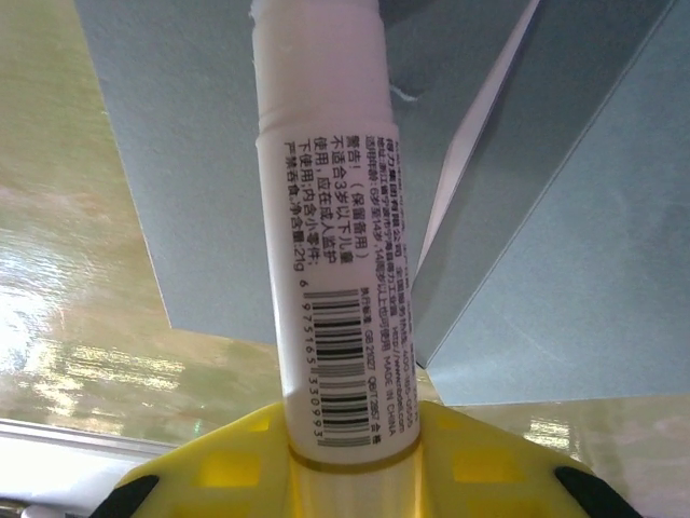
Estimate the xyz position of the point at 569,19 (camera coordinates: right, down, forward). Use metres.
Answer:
(0.041, -0.044, 0.076)

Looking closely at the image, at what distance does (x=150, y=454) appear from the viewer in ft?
1.151

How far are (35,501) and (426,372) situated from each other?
737 mm

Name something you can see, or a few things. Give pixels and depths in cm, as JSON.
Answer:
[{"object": "white glue stick", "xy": [334, 237], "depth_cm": 6.9}, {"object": "thin white strip", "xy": [474, 140], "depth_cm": 9.7}]

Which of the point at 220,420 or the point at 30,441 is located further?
the point at 30,441

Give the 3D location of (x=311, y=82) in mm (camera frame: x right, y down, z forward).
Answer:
(-6, -28, 66)

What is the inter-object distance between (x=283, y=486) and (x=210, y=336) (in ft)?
0.427

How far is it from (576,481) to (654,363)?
141 millimetres

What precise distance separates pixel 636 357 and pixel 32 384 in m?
0.321

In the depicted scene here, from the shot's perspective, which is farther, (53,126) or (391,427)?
(53,126)

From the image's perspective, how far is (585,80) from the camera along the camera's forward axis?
0.276 feet

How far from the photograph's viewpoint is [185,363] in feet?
0.680

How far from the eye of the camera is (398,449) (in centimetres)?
7.6

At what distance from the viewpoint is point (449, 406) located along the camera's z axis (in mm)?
217

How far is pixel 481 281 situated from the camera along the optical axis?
0.136m

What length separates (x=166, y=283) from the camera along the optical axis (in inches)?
6.11

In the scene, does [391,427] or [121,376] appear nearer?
[391,427]

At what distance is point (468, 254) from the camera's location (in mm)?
127
